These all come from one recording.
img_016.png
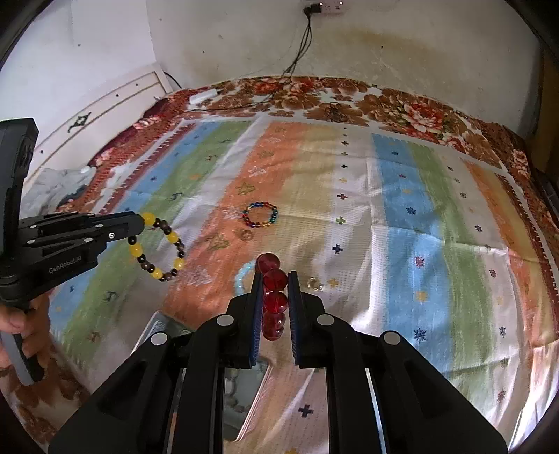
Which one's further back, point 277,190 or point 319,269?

point 277,190

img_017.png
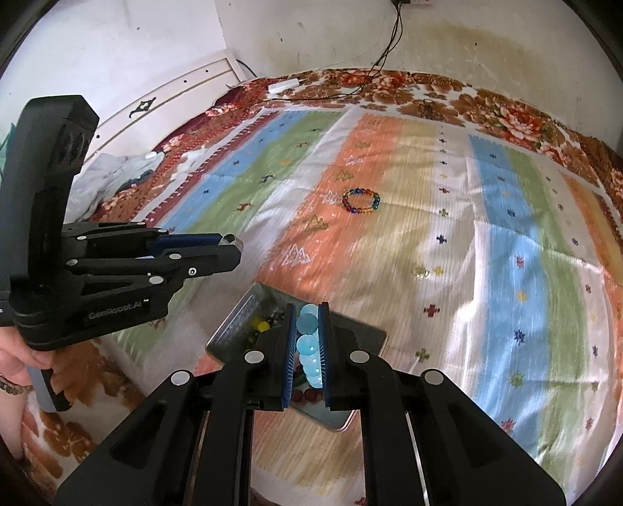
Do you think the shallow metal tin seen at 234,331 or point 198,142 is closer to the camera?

the shallow metal tin seen at 234,331

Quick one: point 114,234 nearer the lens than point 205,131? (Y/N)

Y

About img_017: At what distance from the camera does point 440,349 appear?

218 mm

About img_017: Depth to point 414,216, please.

347 mm

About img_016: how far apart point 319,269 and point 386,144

457 mm

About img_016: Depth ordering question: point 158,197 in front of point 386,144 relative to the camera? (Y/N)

Y

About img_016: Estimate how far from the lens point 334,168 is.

454 mm

